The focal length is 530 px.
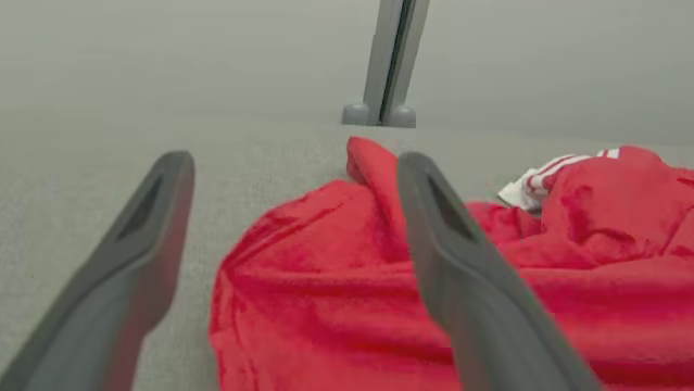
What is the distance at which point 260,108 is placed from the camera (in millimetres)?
772

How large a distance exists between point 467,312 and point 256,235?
0.667 feet

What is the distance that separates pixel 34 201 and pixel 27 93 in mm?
497

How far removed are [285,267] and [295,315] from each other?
0.079 ft

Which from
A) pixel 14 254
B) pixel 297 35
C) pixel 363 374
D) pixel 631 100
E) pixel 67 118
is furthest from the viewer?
pixel 631 100

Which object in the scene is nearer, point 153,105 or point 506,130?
point 153,105

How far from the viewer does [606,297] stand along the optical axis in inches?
11.52

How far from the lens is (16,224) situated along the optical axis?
0.998 feet

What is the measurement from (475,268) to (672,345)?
241mm

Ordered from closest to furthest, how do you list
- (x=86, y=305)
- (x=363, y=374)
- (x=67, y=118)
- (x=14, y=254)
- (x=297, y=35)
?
1. (x=86, y=305)
2. (x=363, y=374)
3. (x=14, y=254)
4. (x=67, y=118)
5. (x=297, y=35)

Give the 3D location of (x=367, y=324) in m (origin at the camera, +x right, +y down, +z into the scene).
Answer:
(0.009, 0.059, 0.259)

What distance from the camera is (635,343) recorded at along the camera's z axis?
0.879ft

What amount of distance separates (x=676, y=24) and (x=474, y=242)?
0.849m

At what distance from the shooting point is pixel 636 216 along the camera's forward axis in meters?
0.337

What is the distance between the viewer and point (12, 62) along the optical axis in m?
0.695

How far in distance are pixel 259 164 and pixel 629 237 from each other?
0.243 m

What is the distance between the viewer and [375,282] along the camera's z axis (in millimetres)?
260

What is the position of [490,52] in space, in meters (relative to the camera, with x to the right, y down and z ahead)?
(0.206, -0.206, 0.761)

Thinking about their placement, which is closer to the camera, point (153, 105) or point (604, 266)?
point (604, 266)

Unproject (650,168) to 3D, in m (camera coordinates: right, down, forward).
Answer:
(0.230, -0.021, 0.420)

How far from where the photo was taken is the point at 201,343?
256 millimetres

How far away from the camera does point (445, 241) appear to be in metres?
0.083

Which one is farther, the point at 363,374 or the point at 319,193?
the point at 319,193
